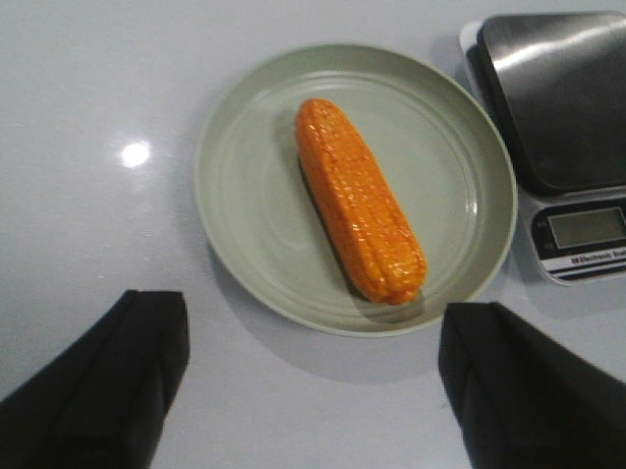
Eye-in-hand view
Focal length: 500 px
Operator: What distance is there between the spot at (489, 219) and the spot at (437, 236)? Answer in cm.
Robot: about 3.4 centimeters
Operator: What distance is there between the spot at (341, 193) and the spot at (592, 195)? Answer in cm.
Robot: about 17.2 centimeters
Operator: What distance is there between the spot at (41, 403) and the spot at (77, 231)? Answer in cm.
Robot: about 23.7 centimeters
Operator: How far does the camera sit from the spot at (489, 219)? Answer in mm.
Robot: about 313 millimeters
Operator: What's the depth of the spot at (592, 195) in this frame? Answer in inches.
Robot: about 12.7 inches
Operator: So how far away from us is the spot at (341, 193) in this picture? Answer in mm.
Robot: about 278 millimeters
